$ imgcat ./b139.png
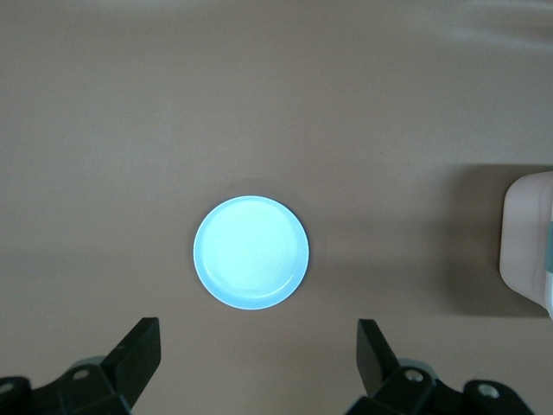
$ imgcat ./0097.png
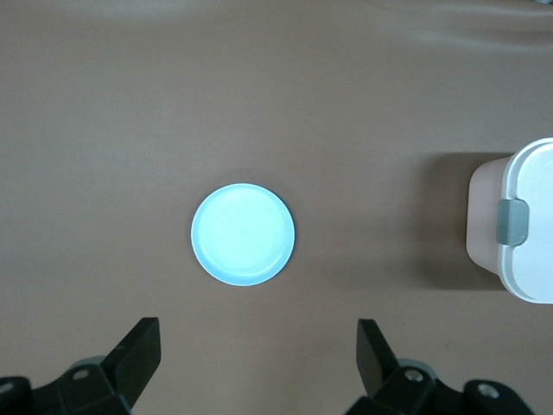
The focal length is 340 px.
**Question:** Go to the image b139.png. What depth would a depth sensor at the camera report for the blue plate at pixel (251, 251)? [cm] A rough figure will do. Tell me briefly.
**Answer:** That's 55 centimeters.

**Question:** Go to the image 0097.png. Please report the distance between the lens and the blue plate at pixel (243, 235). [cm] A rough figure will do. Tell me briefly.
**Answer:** Looks like 62 centimeters.

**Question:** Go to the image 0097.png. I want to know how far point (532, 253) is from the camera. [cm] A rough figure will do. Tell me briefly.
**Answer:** 47 centimeters from the camera.

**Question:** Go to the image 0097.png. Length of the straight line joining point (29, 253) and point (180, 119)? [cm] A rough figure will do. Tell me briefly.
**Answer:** It comes to 37 centimeters.

